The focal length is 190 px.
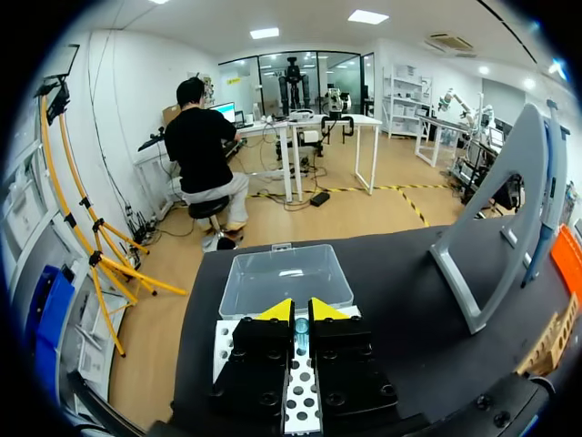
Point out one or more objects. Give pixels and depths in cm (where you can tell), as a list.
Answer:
- clear plastic box (286, 278)
- pipette (548, 206)
- white perforated tip tray (298, 391): 10.5 cm

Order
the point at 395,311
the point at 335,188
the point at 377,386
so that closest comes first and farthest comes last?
1. the point at 377,386
2. the point at 395,311
3. the point at 335,188

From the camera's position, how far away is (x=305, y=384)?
4.31 inches

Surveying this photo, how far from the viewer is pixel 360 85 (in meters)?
4.205

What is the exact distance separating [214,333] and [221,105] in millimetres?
1836

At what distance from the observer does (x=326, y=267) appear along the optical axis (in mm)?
250

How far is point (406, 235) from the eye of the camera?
1.020ft

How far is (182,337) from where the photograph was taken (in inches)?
7.60

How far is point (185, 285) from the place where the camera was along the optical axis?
3.773 feet

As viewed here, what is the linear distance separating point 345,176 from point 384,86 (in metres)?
3.044

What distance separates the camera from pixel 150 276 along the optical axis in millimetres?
1201

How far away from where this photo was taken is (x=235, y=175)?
137.7cm

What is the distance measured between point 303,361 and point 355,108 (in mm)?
6042

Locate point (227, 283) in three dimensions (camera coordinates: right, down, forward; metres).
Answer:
(-0.083, 0.063, 0.203)

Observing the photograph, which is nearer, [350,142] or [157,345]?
[157,345]

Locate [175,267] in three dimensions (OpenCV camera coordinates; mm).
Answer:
(-987, 308, 1278)

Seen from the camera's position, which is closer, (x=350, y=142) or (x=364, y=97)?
(x=350, y=142)

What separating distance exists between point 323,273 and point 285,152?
1.440m
